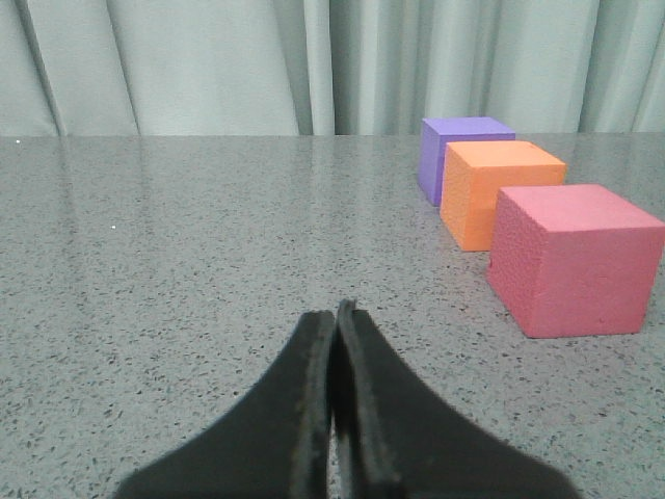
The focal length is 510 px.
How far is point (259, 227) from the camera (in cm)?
38.1
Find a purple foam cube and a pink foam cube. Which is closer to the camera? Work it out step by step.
Purple foam cube: at (440, 130), depth ≈ 41.0 cm
Pink foam cube: at (576, 252), depth ≈ 23.5 cm
Compare the depths: 23.5 < 41.0
Answer: pink foam cube
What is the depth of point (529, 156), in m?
0.338
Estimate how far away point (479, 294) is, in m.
0.293
